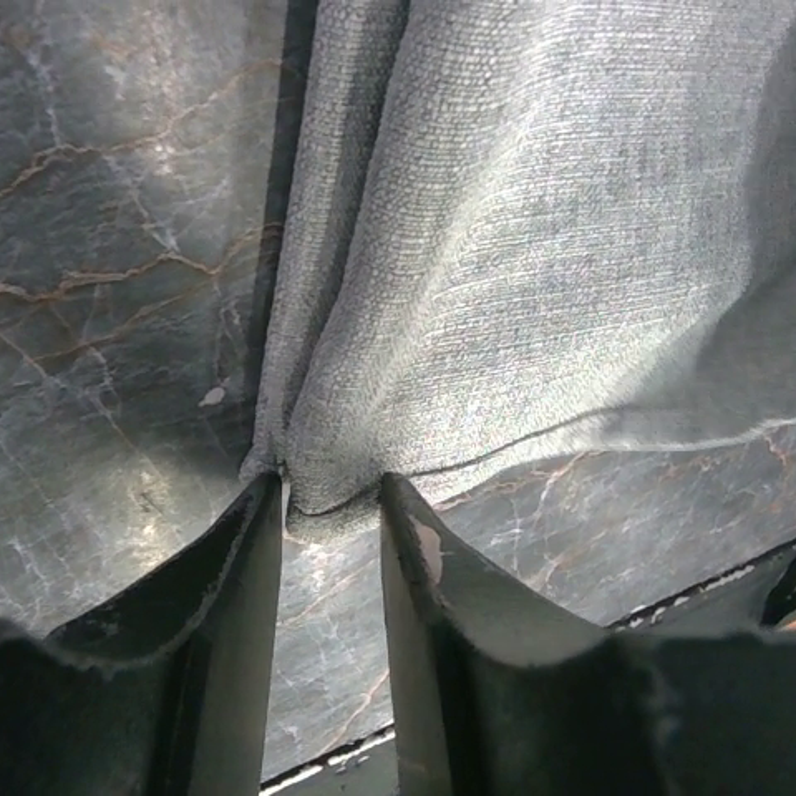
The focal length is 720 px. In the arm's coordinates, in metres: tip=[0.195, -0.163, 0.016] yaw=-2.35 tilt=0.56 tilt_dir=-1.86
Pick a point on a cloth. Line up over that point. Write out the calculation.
Cloth: at (634, 194)
Going straight down, the gripper lands at: (326, 488)
Error right in the picture ≈ 0.079 m
Error up in the picture ≈ 0.048 m
Picture right, in the arm's axes = (cos(yaw), sin(yaw)) = (cos(-2.35), sin(-2.35)) = (-0.703, -0.711)
Picture up, in the arm's axes = (-sin(yaw), cos(yaw)) = (0.711, -0.703)
Move = error right · picture right + error up · picture up = 0.079 · (-0.703, -0.711) + 0.048 · (0.711, -0.703) = (-0.021, -0.090) m
Target = tip + move = (0.195, -0.163) + (-0.021, -0.090) = (0.174, -0.253) m
Distance to move = √((-0.021)² + (-0.090)²) = 0.092 m
Lined up before moving (within 0.02 m)? 0.092 ≥ 0.02, so no
